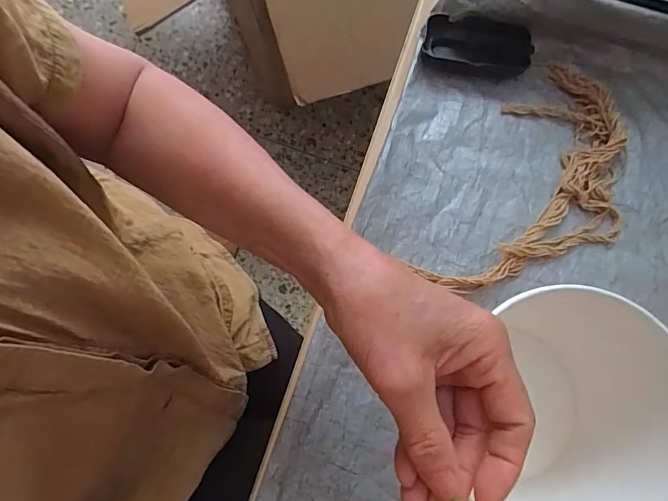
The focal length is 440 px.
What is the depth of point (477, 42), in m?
0.44
